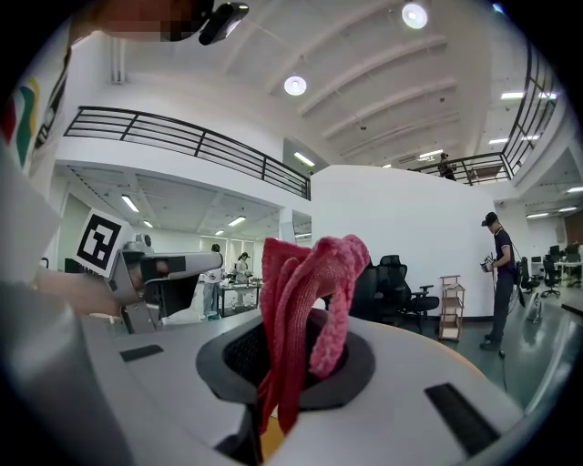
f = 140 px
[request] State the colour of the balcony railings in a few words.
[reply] Black
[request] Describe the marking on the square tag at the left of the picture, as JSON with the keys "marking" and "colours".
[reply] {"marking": "blocky fiducial marker pattern", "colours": ["black", "white"]}
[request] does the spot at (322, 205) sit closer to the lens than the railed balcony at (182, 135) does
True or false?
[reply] False
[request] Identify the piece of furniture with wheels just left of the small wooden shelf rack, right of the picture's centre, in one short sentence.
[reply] It is a black office chair.
